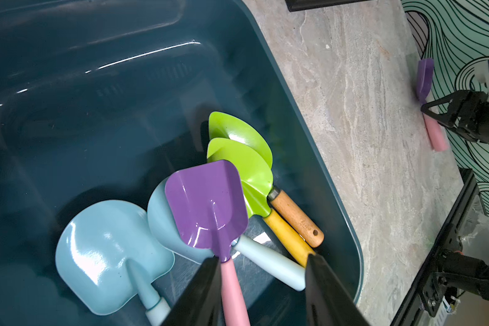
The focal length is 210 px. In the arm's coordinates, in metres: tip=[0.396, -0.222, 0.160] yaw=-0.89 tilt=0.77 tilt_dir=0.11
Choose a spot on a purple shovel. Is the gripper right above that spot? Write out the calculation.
Purple shovel: pixel (202, 189)
Going straight down, the gripper lands at: (204, 220)
Gap right in the picture ~ -0.006 m
Gap up in the picture ~ 0.028 m
Picture right, in the arm's axes = (cos(yaw), sin(yaw)) = (cos(-0.89), sin(-0.89)) = (0.629, -0.777)
Picture up, in the arm's axes = (-sin(yaw), cos(yaw)) = (0.777, 0.629)
Move = gap right * picture right + gap up * picture up = -0.006 * (0.629, -0.777) + 0.028 * (0.777, 0.629) = (0.018, 0.022) m
Goal = tip + move = (0.396, -0.222) + (0.018, 0.022) = (0.414, -0.200) m
Distance to move = sqrt(0.018**2 + 0.022**2) = 0.028 m
Lined up (within 0.02 m)? 0.028 >= 0.02, so no
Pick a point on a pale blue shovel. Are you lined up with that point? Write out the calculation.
Pale blue shovel: pixel (111, 258)
Going straight down, the gripper lands at: (204, 220)
Gap right in the picture ~ -0.075 m
Gap up in the picture ~ -0.027 m
Picture right, in the arm's axes = (cos(yaw), sin(yaw)) = (cos(-0.89), sin(-0.89)) = (0.629, -0.777)
Picture up, in the arm's axes = (-sin(yaw), cos(yaw)) = (0.777, 0.629)
Move = gap right * picture right + gap up * picture up = -0.075 * (0.629, -0.777) + (-0.027) * (0.777, 0.629) = (-0.068, 0.041) m
Goal = tip + move = (0.396, -0.222) + (-0.068, 0.041) = (0.328, -0.181) m
Distance to move = sqrt((-0.068)**2 + 0.041**2) = 0.079 m
Lined up (within 0.02 m)? 0.079 >= 0.02, so no
